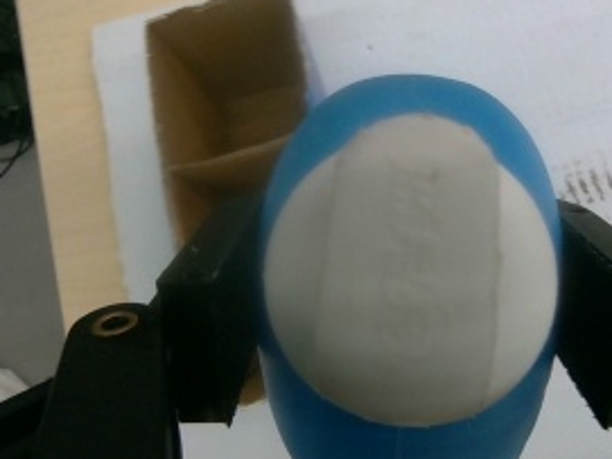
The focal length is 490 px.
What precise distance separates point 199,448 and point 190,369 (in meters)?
0.44

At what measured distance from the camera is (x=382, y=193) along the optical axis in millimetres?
68

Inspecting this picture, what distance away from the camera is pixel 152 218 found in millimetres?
501

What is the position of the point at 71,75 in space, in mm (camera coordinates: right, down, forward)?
(-247, -163, 534)

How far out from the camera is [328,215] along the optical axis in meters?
0.07

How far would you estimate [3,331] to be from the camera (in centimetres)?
129.6

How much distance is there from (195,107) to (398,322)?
351 millimetres

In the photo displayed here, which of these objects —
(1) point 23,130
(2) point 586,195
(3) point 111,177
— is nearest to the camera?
(2) point 586,195

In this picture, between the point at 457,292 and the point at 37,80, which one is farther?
the point at 37,80

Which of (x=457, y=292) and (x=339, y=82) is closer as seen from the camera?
(x=457, y=292)

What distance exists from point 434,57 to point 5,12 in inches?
45.02

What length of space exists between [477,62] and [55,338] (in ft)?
3.95

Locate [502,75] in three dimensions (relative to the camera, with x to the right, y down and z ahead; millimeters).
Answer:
(182, -142, 435)

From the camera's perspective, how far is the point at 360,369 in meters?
0.07

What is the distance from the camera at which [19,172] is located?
1297 mm

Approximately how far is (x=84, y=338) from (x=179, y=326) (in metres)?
0.01

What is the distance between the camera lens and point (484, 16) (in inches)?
17.36

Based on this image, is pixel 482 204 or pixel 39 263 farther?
pixel 39 263

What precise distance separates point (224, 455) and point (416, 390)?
445 mm

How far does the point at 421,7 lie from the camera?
0.45 metres

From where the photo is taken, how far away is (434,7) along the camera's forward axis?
1.477 ft

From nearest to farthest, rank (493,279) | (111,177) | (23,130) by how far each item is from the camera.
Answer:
(493,279) → (111,177) → (23,130)

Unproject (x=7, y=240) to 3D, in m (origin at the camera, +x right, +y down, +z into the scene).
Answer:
(-0.748, 0.027, 1.303)
